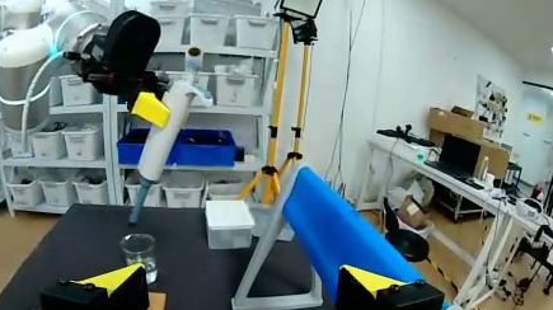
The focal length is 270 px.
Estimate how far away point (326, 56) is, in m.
2.288
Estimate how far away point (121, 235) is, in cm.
60.5
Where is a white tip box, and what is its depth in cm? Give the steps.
Pixel: (229, 222)
Edge pixels: (206, 224), (254, 224)
Span in the image = 254 - 206 = 48 px
Real span ~ 10.8 cm
Depth = focal length * real span / span in the image = 270 * 10.8 / 48 = 60.8 cm
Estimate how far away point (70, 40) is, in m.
0.296
